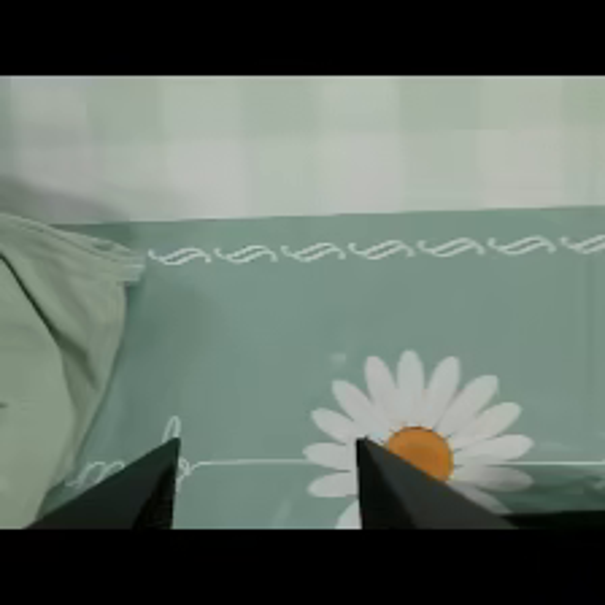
Give the depth of pixel (341,379) relative to the camera. Report lengths in m. Reply in plain English. About 0.335 m.
Estimate, in the real 3D scene, the distance from pixel (341,379) to pixel (214,120). Report lengths in m. Reply in plain English. approx 0.153 m
Determine whether pixel (298,133) is positioned at a distance of less than 0.2 m from the camera. no
